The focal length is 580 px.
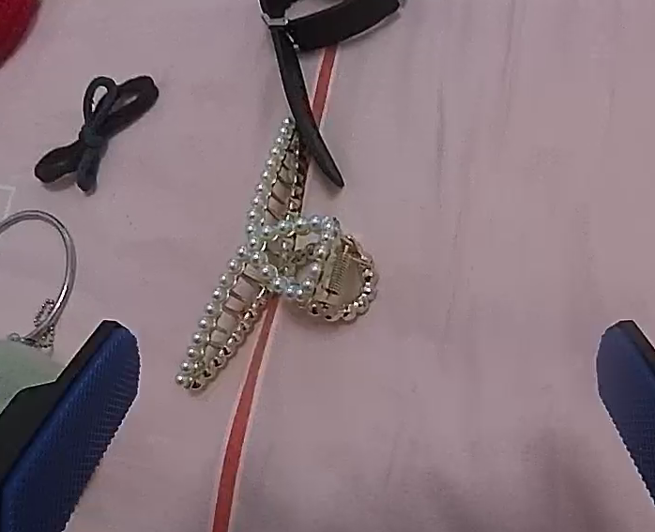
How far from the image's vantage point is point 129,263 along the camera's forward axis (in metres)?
0.24

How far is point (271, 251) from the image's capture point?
20.5 cm

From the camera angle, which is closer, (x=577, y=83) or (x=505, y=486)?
(x=505, y=486)

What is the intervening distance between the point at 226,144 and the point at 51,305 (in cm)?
11.1

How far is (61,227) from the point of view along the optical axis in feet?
0.85

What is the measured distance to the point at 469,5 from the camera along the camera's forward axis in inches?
9.75

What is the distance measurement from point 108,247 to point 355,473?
0.14 metres

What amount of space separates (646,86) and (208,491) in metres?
0.24

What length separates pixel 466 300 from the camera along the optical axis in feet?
0.67

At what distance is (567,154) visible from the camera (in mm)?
214

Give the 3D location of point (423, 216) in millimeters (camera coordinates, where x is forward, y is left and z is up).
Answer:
(219, -37, 19)

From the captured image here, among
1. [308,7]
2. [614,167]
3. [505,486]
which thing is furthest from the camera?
[308,7]

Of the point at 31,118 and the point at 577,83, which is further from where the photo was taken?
the point at 31,118

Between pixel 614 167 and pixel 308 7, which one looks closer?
pixel 614 167

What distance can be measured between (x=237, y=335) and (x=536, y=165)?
13.4 centimetres

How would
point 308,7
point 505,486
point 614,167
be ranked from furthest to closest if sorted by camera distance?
point 308,7 → point 614,167 → point 505,486

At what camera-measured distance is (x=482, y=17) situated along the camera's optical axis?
244 mm

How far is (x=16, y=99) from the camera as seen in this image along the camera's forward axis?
297mm

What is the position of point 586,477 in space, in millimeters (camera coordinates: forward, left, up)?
(175, -86, -75)

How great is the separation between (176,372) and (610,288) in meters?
0.17

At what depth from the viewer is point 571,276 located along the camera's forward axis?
0.652 feet

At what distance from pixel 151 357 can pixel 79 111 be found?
144 mm

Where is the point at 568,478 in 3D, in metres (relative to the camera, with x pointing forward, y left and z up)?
(0.176, -0.080, -0.076)
